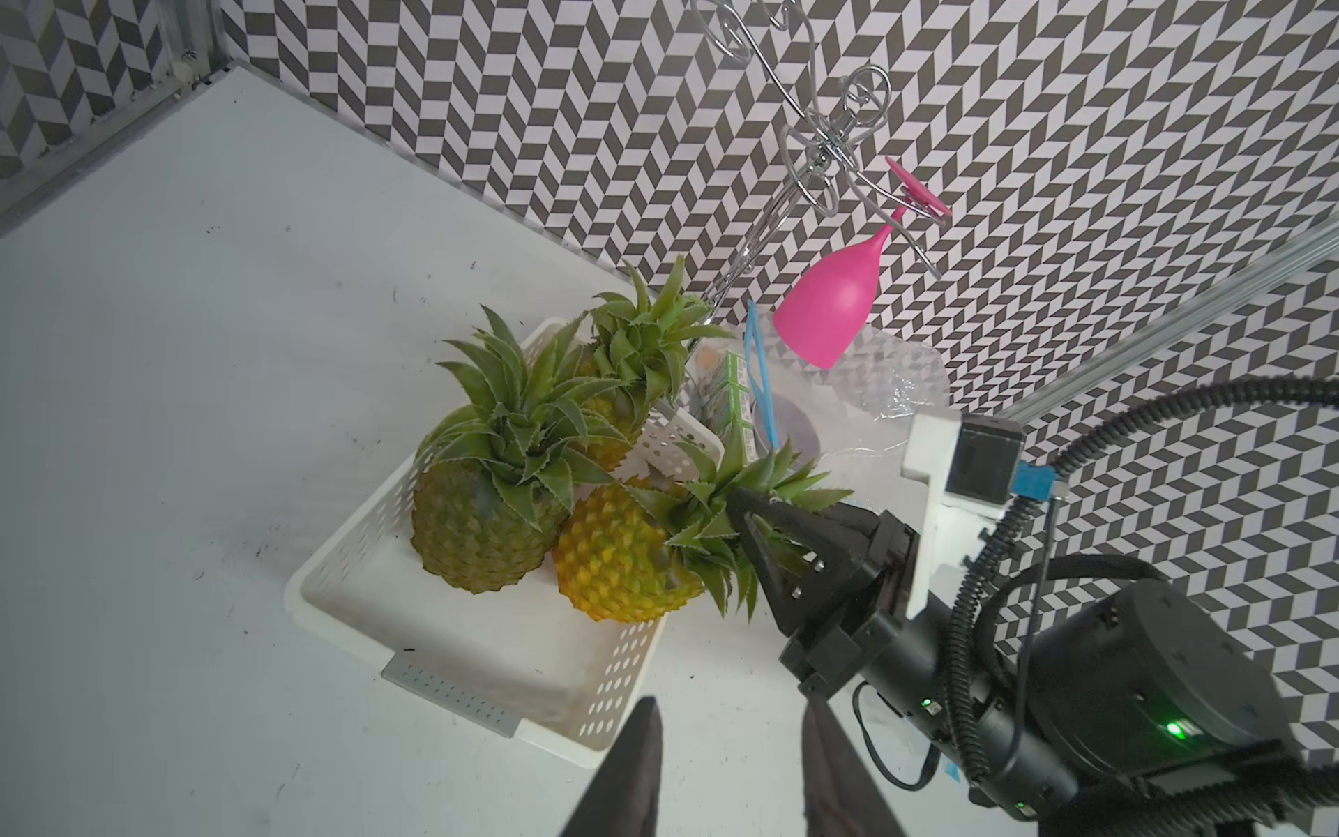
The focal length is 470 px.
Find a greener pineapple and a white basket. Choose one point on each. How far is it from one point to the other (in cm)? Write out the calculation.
Greener pineapple: pixel (644, 333), depth ≈ 36.9 cm
White basket: pixel (509, 658), depth ≈ 36.4 cm
Difference across the image ≈ 26.1 cm
Depth difference = 36.9 - 36.4 = 0.5 cm
Straight-line distance = √(difference across the image² + depth difference²) = √(26.1² + 0.5²) = 26.1 cm
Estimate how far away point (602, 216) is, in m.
0.64
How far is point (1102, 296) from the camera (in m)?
0.72
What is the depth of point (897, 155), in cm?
56.5
